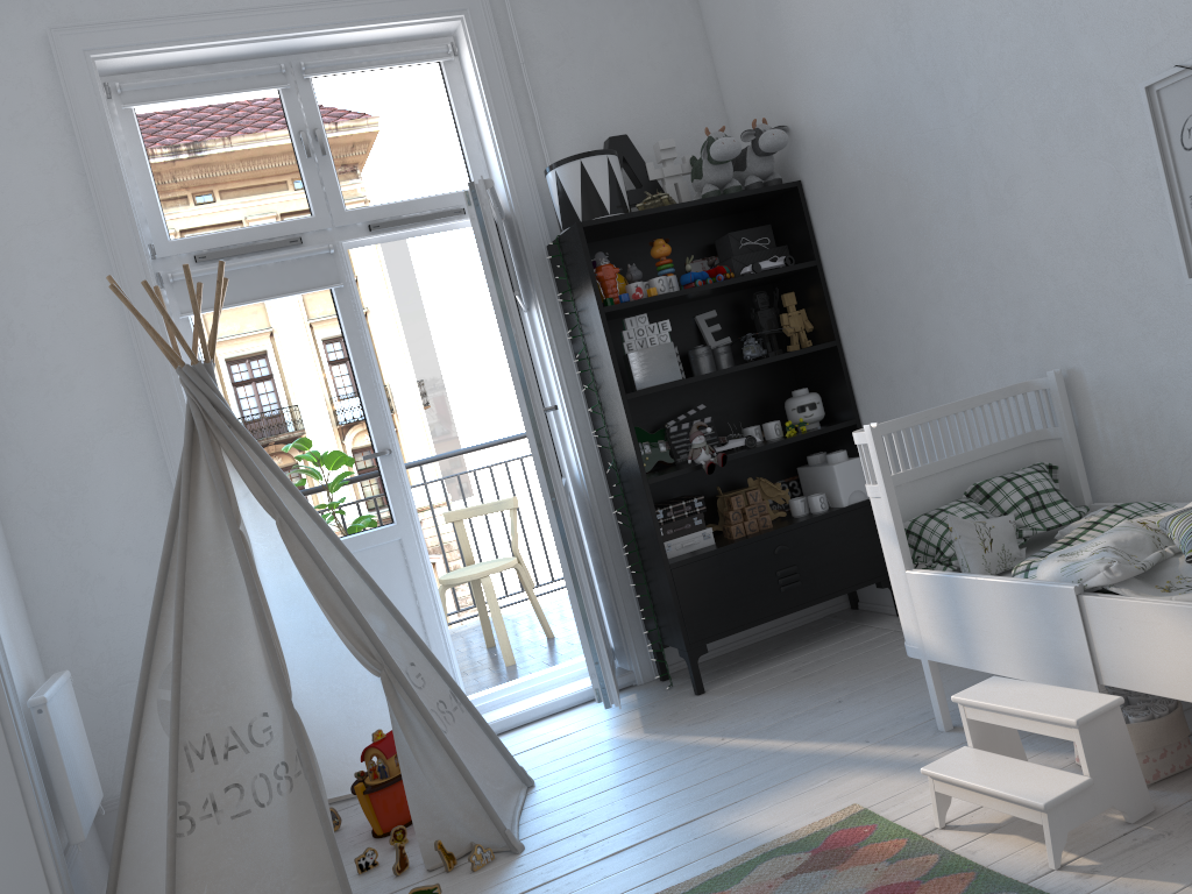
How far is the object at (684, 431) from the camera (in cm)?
390.1
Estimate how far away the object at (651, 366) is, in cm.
368.9
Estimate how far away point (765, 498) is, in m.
3.88
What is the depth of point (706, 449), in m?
3.57
